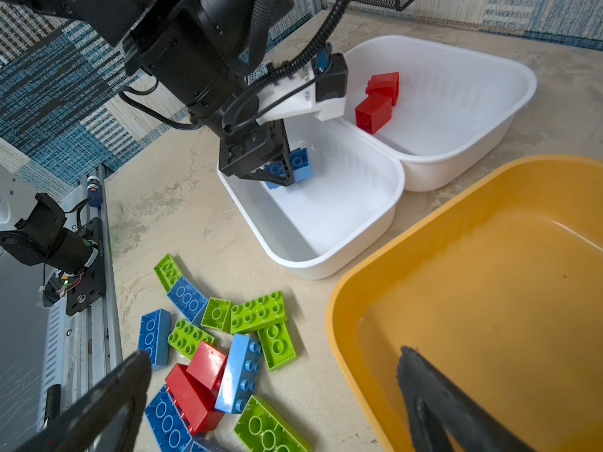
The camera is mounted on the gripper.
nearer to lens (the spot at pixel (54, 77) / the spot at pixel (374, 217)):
the spot at pixel (374, 217)
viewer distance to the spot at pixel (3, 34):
42 cm
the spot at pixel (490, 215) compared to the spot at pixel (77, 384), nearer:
the spot at pixel (490, 215)
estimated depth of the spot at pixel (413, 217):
31 cm
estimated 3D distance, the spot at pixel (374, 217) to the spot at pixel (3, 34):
74 cm
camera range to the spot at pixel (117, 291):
39 cm
